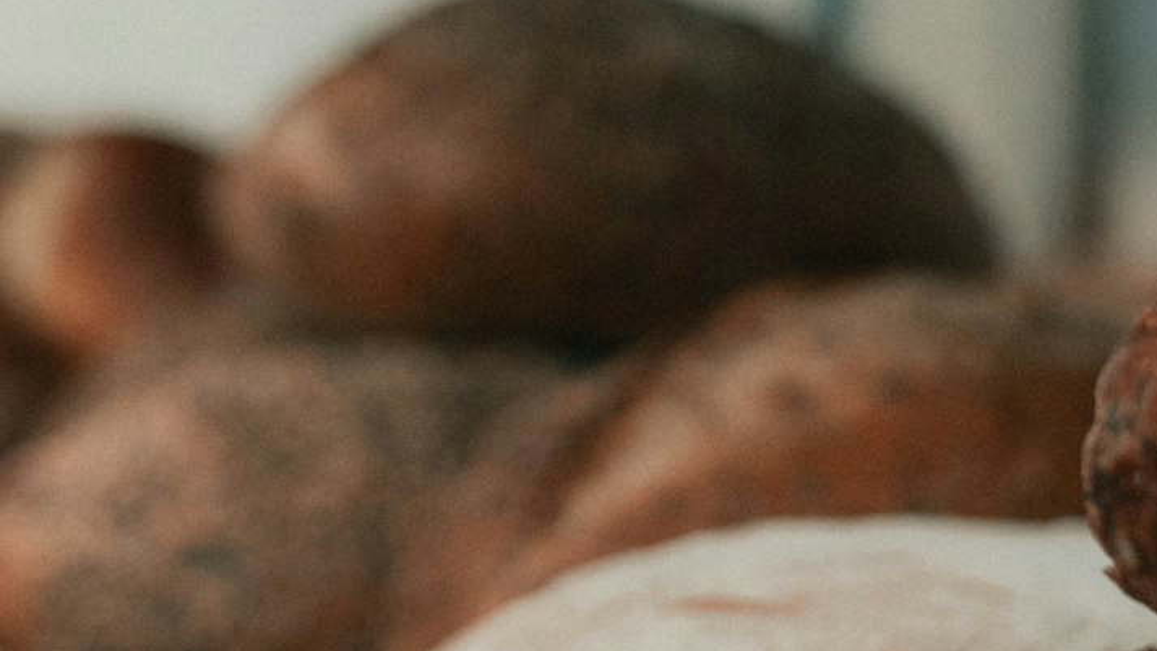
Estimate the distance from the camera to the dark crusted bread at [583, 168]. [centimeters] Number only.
116.1
